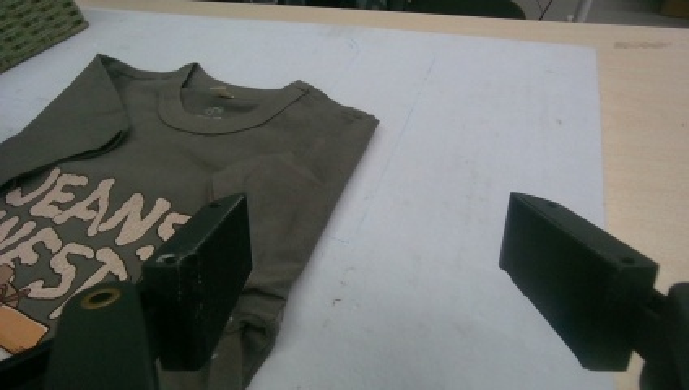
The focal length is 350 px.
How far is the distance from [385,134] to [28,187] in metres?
0.26

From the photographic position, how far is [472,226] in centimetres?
19.3

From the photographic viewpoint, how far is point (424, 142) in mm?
243

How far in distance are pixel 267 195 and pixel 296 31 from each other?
23.7cm

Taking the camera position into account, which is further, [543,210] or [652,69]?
[652,69]

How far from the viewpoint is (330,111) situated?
0.27m

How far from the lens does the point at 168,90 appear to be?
319mm

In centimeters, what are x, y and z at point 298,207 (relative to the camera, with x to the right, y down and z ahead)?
(-2.8, 0.8, 21.4)

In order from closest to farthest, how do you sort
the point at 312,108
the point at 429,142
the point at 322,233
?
1. the point at 322,233
2. the point at 429,142
3. the point at 312,108

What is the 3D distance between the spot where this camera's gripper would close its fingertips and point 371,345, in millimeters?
77

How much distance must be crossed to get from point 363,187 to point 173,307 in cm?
16.3

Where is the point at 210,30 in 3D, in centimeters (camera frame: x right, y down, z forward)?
(-15.6, -19.2, 41.0)

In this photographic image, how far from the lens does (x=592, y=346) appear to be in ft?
0.23

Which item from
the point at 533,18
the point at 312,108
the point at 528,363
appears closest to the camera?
the point at 528,363

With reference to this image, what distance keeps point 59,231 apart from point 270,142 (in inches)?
5.74

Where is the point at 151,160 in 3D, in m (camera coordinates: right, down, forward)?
(-0.142, -0.025, 0.260)

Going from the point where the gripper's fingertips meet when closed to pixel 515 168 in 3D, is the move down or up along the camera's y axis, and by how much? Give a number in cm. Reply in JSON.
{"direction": "up", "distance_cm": 2.3}

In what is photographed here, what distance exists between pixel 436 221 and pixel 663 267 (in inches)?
4.57

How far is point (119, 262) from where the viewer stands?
7.85 inches

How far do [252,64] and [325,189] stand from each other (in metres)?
0.19

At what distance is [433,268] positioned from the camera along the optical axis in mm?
179

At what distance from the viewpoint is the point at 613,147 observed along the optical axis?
0.24m

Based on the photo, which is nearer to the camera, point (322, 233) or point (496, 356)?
point (496, 356)

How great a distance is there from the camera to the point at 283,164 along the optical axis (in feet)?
0.78

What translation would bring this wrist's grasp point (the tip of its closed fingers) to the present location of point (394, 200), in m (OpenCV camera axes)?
(0.021, -0.003, 0.099)

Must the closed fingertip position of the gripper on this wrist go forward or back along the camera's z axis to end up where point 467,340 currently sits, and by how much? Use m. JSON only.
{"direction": "forward", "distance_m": 0.043}

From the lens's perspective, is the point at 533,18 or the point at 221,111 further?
the point at 533,18
